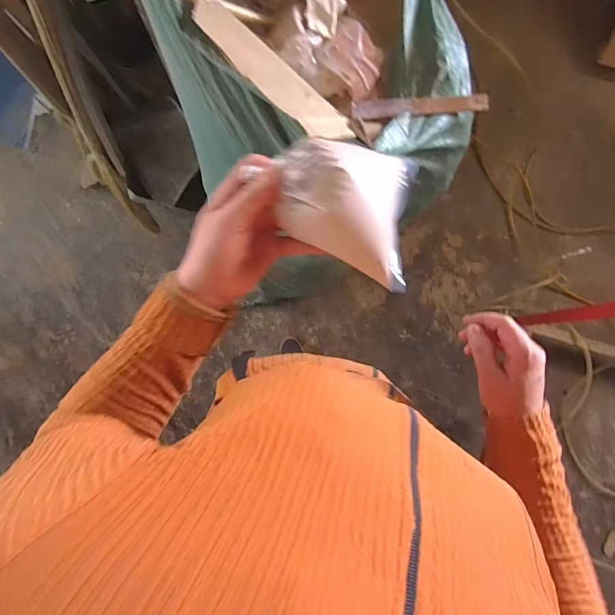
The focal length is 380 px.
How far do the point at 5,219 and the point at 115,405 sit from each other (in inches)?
64.97

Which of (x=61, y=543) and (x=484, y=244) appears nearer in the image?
(x=61, y=543)

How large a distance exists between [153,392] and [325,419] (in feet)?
0.590

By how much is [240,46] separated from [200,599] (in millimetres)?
549

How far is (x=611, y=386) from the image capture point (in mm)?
1341

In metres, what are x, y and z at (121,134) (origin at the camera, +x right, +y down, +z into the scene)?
(-0.544, -0.504, 1.119)

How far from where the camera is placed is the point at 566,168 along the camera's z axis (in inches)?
55.26

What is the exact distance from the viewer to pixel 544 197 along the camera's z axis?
4.701 feet

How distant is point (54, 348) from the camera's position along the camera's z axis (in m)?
1.487

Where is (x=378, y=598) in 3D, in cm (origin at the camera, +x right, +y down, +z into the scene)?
(3.3, 13.6, 18.0)

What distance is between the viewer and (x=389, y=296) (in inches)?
55.71

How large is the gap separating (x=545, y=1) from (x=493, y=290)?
1126 mm

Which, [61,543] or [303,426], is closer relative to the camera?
[61,543]

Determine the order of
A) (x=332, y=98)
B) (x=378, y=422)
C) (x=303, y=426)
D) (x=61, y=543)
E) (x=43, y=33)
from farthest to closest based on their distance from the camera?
(x=43, y=33)
(x=332, y=98)
(x=378, y=422)
(x=303, y=426)
(x=61, y=543)

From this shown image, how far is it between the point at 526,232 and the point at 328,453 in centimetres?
141.4

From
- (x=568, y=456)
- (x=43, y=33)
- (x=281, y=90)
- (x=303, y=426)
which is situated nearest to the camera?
(x=303, y=426)

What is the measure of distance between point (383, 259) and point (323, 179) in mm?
84

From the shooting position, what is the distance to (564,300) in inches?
54.09

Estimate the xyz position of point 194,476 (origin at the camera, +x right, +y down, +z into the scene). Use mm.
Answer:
(-61, 91, 206)

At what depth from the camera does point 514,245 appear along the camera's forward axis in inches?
55.19

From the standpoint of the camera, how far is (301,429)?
23.8 centimetres

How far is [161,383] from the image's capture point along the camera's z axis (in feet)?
1.145

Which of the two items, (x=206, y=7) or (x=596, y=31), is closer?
(x=206, y=7)
